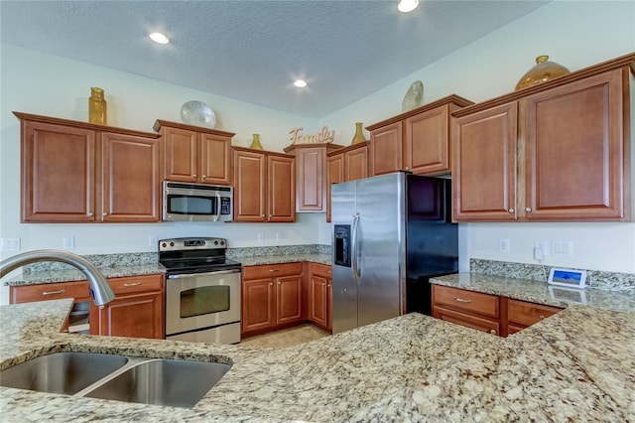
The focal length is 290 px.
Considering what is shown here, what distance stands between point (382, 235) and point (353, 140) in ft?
5.38

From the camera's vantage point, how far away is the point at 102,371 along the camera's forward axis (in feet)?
3.40

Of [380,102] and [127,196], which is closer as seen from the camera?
[127,196]

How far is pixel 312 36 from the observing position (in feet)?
8.50

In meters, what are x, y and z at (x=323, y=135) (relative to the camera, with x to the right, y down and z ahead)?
(0.09, -1.02, 3.95)

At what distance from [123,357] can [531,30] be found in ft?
11.1

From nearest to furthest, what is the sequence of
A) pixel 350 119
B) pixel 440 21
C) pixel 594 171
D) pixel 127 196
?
pixel 594 171 < pixel 440 21 < pixel 127 196 < pixel 350 119

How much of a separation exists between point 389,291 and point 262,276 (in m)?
1.61

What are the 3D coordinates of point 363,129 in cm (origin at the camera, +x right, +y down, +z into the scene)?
(62, -109, 391)

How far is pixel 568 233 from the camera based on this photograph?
2.12 meters

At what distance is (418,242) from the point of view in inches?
97.0

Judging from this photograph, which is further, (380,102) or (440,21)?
(380,102)

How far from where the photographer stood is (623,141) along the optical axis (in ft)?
5.33

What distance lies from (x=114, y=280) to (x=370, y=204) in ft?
7.84

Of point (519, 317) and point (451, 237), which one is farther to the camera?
point (451, 237)

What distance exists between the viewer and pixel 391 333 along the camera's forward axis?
113 centimetres

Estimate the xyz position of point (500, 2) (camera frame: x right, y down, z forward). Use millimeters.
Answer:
(1390, -1586, 2225)

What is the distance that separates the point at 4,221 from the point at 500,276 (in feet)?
14.5

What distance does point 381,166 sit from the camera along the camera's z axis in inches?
120

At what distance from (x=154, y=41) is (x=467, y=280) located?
3.41 metres

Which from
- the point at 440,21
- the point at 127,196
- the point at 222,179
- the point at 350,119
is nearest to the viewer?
the point at 440,21

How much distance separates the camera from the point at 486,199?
7.34 ft

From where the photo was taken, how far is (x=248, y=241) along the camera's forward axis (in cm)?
399
